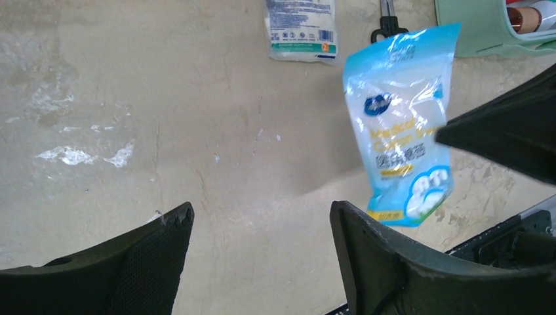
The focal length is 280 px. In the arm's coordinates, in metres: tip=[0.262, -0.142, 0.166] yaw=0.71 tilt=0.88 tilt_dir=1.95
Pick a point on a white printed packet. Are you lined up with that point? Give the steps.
White printed packet: at (301, 29)
Going straight down, the gripper lands at: (219, 182)
Offset right in the picture ≈ 0.083 m
Offset up in the picture ≈ 0.164 m
Picture right, in the arm's axes = (cos(yaw), sin(yaw)) = (cos(0.71), sin(0.71)) = (0.758, 0.652)
Picture up, in the arm's axes = (-sin(yaw), cos(yaw)) = (-0.652, 0.758)
Move = offset right × picture right + offset up × picture up = 0.083 × (0.758, 0.652) + 0.164 × (-0.652, 0.758) = (-0.044, 0.178) m
Goal = tip + move = (0.262, -0.142) + (-0.044, 0.178) = (0.218, 0.036) m
Length of the move = √((-0.044)² + 0.178²) = 0.183 m
Lined up (within 0.02 m)? 0.183 ≥ 0.02, so no
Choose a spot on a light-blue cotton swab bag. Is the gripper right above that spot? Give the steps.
Light-blue cotton swab bag: at (400, 131)
Going straight down, the gripper lands at: (219, 182)
Offset right in the picture ≈ 0.120 m
Offset up in the picture ≈ 0.048 m
Picture right, in the arm's axes = (cos(yaw), sin(yaw)) = (cos(0.71), sin(0.71)) = (0.758, 0.652)
Picture up, in the arm's axes = (-sin(yaw), cos(yaw)) = (-0.652, 0.758)
Move = offset right × picture right + offset up × picture up = 0.120 × (0.758, 0.652) + 0.048 × (-0.652, 0.758) = (0.060, 0.115) m
Goal = tip + move = (0.262, -0.142) + (0.060, 0.115) = (0.322, -0.027) m
Length of the move = √(0.060² + 0.115²) = 0.130 m
Lined up (within 0.02 m)? 0.130 ≥ 0.02, so no
